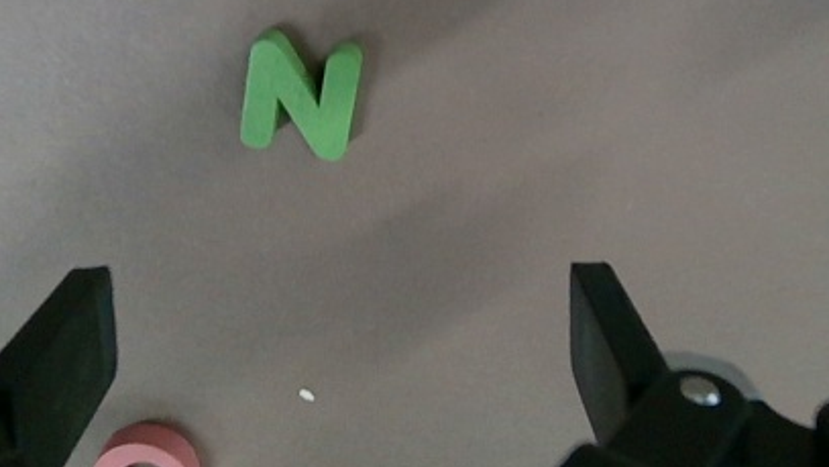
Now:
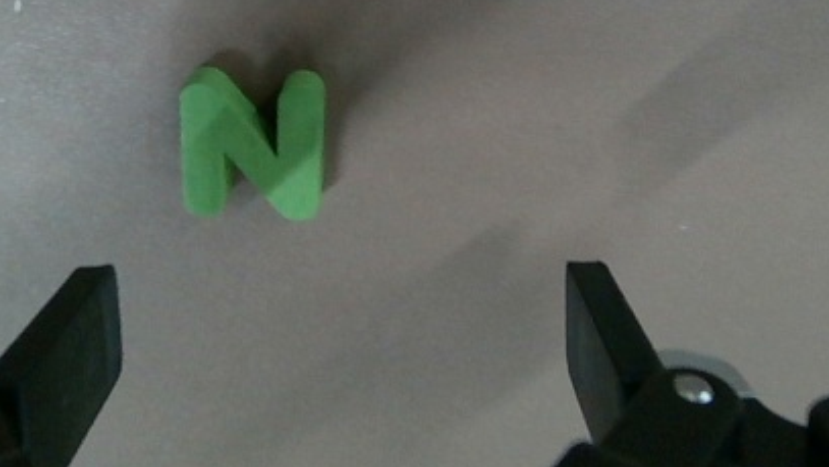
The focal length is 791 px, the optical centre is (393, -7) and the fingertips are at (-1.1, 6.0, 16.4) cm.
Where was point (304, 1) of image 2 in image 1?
out of view
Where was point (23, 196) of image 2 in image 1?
[109, 116]
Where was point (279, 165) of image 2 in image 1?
[319, 115]
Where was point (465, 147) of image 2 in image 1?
[467, 113]
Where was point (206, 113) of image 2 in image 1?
[268, 66]
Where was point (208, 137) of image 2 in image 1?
[267, 86]
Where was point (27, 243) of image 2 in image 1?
[106, 154]
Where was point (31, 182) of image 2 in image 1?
[118, 105]
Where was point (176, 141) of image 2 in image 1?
[241, 86]
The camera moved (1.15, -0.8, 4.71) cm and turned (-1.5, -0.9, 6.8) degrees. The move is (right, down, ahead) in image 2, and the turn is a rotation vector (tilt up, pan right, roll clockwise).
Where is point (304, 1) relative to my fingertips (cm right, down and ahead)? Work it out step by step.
In image 1: out of view, so can't triangulate
Estimated depth ≈ 16.4 cm
Right of the camera = (x - centre x) × depth / focal length = (304 - 393) × 16.4 / 791 = -1.8 cm
Down from the camera = (y - centre y) × depth / focal length = (1 - (-7)) × 16.4 / 791 = 0.2 cm
Offset = (right, down, depth) - fingertips = (-1.8, 0.2, 16.4) - (-1.1, 6.0, 16.4) = (-0.7, -5.8, 0.0) cm
Between the fingers? no
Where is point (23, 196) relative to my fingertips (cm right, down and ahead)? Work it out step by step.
In image 1: (109, 116)
Lens distortion: small
Without the rotation = (109, 116) rotated by (1.5, 0.9, -6.8) degrees = (139, 126)
Parallax in x = 139 - 23 = 116 px
Pixels from centre = 139 - 393 = -254 px
Depth = (focal length × move right - pixels from centre × move ahead) / parallax = (791 × 1.15 - (-254) × 4.71) / 116 = (909.65 - (-1196.34)) / 116 = 2105.99 / 116 = 18.2 cm
Right of the camera = (x - centre x) × depth / focal length = (23 - 393) × 18.2 / 791 = -8.5 cm
Down from the camera = (y - centre y) × depth / focal length = (196 - (-7)) × 18.2 / 791 = 4.7 cm
Offset = (right, down, depth) - fingertips = (-8.5, 4.7, 18.2) - (-1.1, 6.0, 16.4) = (-7.4, -1.3, 1.8) cm
Between the fingers? no
